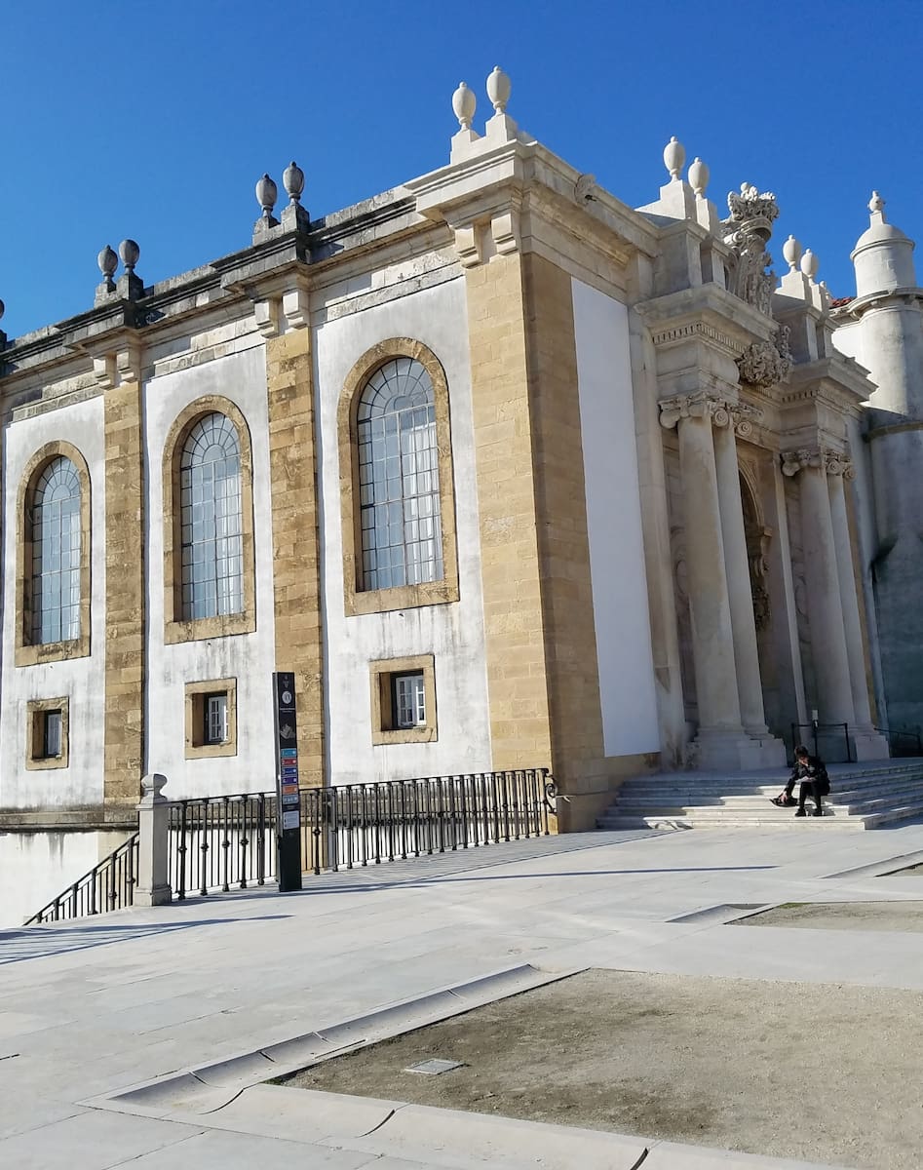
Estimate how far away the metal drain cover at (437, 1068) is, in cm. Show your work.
Endpoints: (404, 1071), (463, 1063)
Real size ≈ 28.0 cm
Apparent size = √((463 − 404)² + (1071 − 1063)²) = 60 px
Focal length ≈ 1190 px
Distance = focal length × real size / apparent size = 1190 × 28.0 / 60 = 555.3 cm
